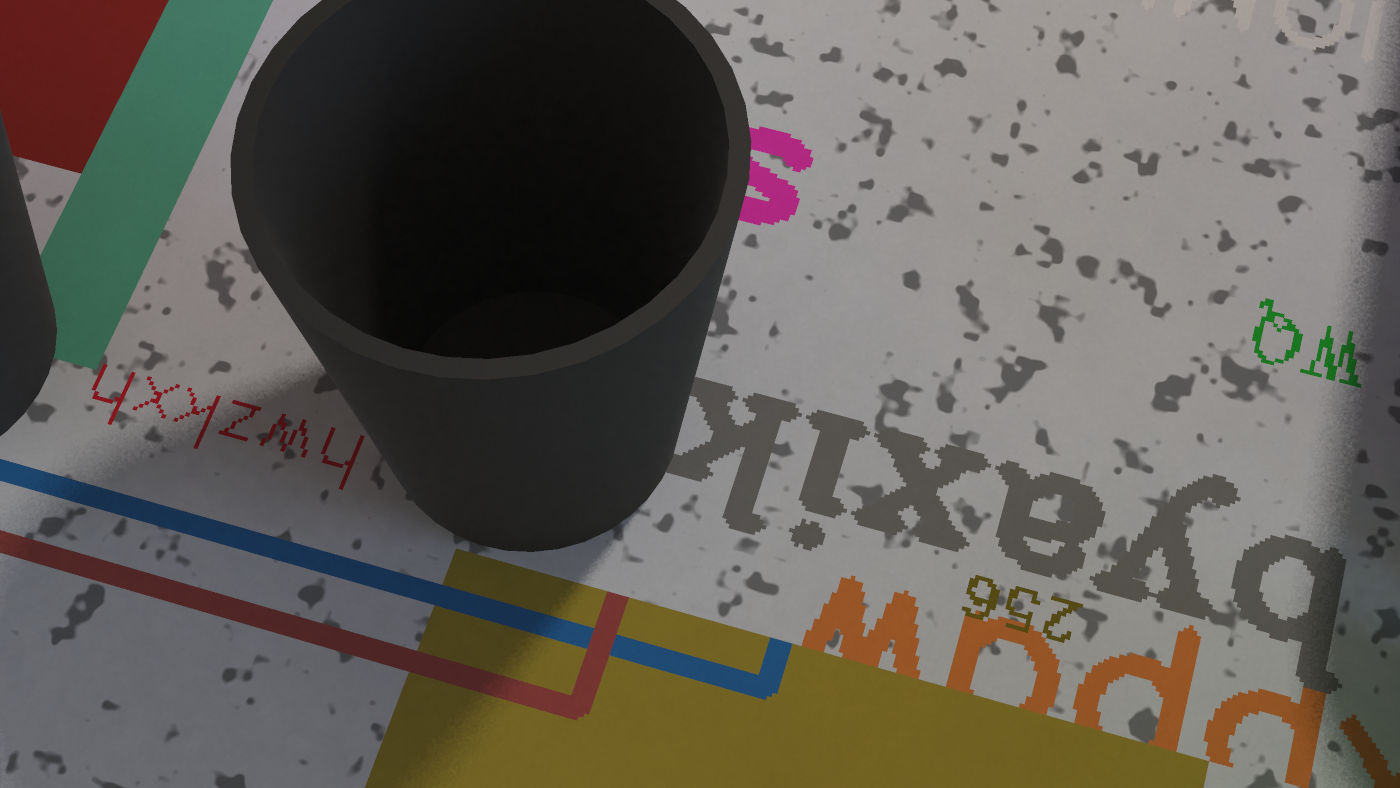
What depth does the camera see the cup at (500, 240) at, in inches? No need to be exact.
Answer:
15
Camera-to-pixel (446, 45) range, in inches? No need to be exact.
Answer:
13
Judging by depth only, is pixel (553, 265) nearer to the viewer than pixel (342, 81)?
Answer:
no
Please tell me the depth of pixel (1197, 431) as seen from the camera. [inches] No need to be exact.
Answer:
15
